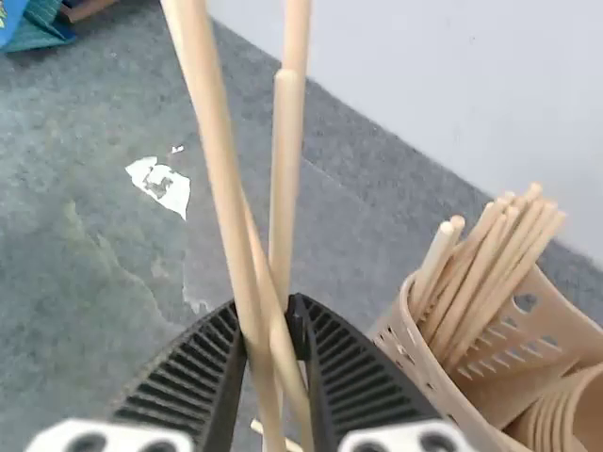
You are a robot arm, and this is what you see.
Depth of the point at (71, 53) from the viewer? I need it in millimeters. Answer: about 442 millimeters
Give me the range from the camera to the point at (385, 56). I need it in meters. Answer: about 0.413 meters
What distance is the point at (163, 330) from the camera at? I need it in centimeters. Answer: about 32.4 centimeters
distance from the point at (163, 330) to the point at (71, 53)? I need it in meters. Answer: about 0.311 meters
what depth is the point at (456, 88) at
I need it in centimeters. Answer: about 39.0 centimeters
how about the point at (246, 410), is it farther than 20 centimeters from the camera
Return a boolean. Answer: true
